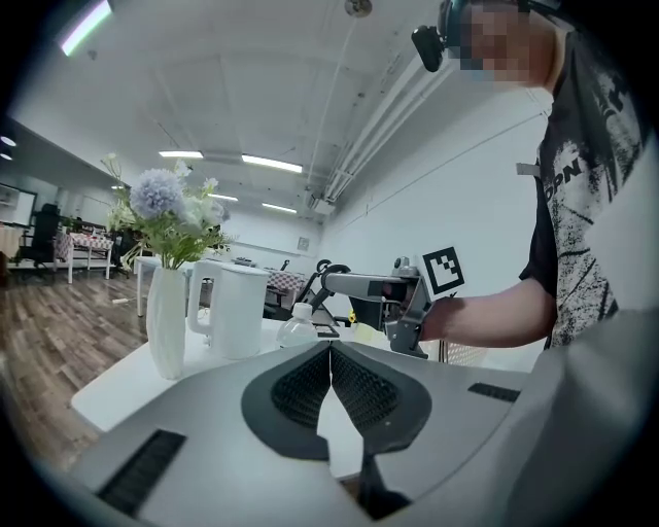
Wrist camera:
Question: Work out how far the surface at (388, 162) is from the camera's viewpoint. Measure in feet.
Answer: Its depth is about 6.8 ft.

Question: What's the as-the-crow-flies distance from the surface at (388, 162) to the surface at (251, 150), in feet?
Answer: I get 11.0 ft.

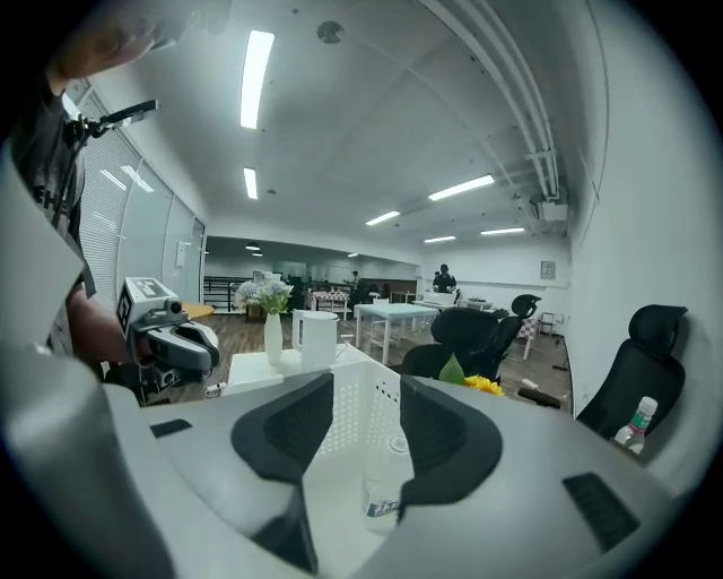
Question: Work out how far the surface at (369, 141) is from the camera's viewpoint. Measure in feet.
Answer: Its depth is about 8.4 ft.

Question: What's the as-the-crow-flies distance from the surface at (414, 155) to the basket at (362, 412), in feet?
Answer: I get 12.9 ft.

